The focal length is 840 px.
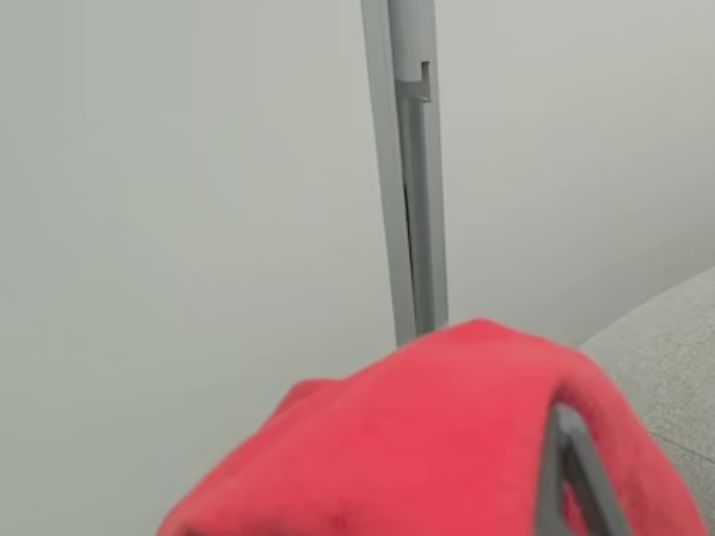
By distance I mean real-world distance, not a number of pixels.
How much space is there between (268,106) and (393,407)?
1.915 feet

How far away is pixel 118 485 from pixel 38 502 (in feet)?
0.186

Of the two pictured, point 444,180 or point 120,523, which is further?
point 444,180

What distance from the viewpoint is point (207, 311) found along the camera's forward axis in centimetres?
66.9

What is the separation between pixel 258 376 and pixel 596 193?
0.450 m

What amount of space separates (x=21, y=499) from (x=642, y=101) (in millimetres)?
730

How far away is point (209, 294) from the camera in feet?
2.184

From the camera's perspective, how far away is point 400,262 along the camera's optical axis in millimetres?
778

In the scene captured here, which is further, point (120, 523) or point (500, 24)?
point (500, 24)

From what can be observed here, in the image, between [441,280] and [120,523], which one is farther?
[441,280]

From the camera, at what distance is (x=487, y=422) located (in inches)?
3.52

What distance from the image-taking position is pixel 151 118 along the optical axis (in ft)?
2.000

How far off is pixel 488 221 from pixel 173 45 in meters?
0.353

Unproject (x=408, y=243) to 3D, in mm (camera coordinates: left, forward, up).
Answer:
(-48, 790, 23)

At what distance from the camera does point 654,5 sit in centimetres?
90.6

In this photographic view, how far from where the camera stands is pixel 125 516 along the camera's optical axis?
2.187ft

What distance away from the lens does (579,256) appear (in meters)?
0.953

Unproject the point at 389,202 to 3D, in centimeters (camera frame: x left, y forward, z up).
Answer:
(-3.0, 75.2, 5.7)

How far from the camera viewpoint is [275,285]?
2.299 feet

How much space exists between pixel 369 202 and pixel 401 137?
66 millimetres

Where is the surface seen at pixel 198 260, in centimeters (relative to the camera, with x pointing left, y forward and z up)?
(11.2, 65.3, 0.4)
